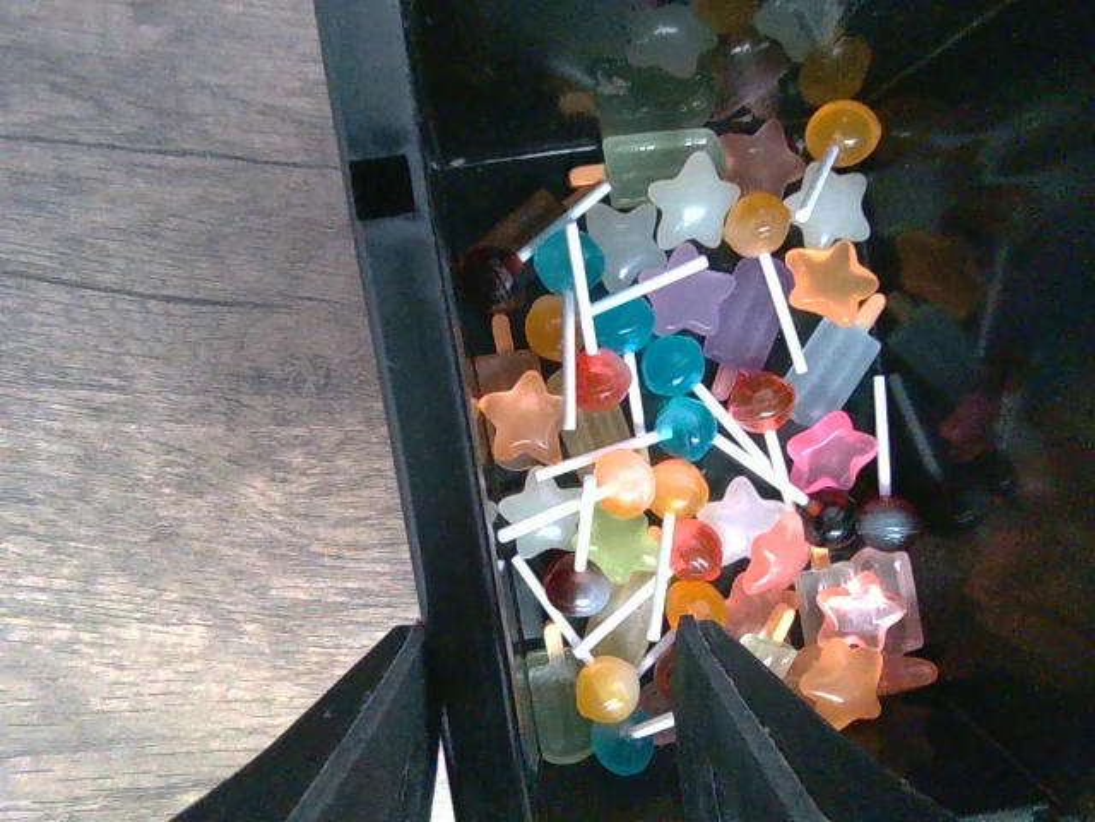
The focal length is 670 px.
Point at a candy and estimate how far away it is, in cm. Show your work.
Position in the image: (685, 428)
Edges: (663, 408), (706, 451)
Apparent size = sqrt((706 - 663)**2 + (451 - 408)**2) = 61 px
Physical size ~ 1.4 cm
Depth = focal length * physical size / apparent size = 670 * 1.4 / 61 = 15.4 cm
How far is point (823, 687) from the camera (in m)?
0.151
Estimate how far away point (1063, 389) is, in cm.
11.7
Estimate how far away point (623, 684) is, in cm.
14.9
